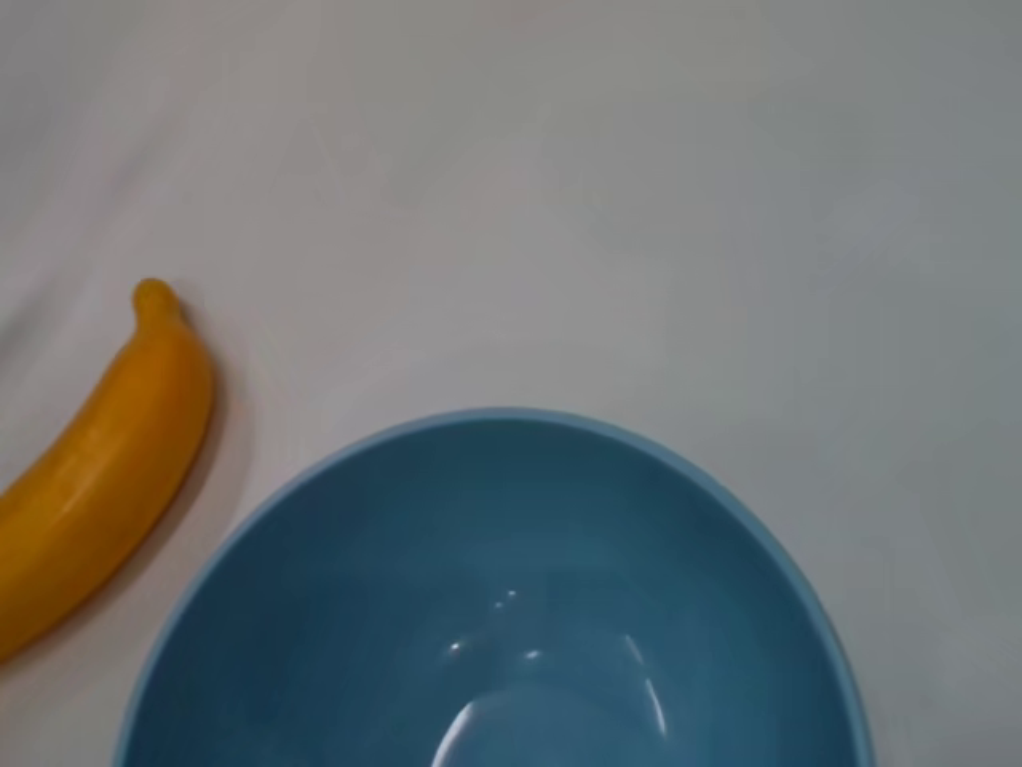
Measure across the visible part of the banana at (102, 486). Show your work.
Physical size ≈ 3.9 cm
Edge pixels: (48, 451), (157, 521)
Apparent size = √((157 - 48)² + (521 - 451)²) = 130 px
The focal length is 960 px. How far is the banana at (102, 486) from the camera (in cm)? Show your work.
Distance = focal length × physical size / apparent size = 960 × 3.9 / 130 = 28.8 cm
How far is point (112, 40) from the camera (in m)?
0.448
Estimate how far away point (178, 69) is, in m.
0.424
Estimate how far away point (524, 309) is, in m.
0.314
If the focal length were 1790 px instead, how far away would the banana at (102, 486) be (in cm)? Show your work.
Distance = focal length × physical size / apparent size = 1790 × 3.9 / 130 = 53.7 cm
